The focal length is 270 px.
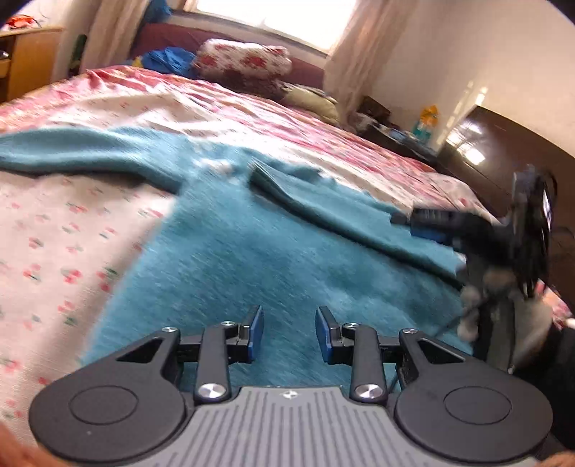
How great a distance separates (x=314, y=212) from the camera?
29.3 centimetres

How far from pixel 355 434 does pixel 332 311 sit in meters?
0.163

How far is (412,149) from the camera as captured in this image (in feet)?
4.965

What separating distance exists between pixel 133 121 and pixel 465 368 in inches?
18.69

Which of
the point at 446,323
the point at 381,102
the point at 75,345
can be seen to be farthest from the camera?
the point at 381,102

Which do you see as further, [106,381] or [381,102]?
[381,102]

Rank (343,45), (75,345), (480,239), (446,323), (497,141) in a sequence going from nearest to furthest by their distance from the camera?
1. (75,345)
2. (480,239)
3. (446,323)
4. (497,141)
5. (343,45)

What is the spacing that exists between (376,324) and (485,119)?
5.710 feet

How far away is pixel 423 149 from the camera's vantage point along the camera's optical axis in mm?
1510

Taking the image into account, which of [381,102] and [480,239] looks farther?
[381,102]

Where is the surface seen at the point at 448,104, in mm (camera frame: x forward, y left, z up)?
(1571, -1223, 1117)

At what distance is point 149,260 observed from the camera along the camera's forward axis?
15.9cm

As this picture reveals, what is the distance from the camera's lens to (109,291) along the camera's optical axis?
150 millimetres

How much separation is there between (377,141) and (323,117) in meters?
0.445

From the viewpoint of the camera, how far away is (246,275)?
19.2 cm

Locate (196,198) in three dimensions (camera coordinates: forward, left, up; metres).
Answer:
(0.222, 0.081, 0.045)

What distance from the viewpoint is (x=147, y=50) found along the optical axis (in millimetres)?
1389

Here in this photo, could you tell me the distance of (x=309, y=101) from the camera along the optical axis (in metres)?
1.524

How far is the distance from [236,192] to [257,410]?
0.801 feet

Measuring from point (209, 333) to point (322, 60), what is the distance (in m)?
2.433

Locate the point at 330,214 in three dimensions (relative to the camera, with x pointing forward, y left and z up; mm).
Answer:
(298, -46, 40)

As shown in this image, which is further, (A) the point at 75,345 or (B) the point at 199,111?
(B) the point at 199,111

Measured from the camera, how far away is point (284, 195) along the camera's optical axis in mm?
295
